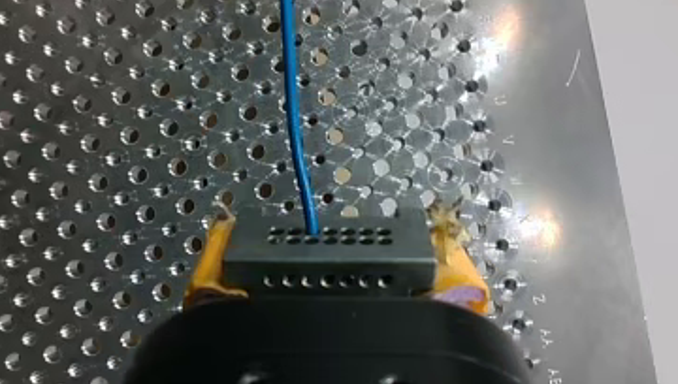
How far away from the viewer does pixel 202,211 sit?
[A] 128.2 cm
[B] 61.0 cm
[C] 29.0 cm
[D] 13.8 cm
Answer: C
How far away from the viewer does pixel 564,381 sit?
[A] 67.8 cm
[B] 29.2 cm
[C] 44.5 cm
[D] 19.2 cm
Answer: B
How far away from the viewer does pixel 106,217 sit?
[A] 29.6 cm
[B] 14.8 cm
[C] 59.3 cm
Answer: A
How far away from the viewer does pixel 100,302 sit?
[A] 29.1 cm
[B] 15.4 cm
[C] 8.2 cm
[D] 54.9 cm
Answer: A
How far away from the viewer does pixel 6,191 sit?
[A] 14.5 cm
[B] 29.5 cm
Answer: B
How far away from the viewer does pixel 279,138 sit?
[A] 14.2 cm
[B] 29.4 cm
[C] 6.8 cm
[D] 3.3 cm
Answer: B
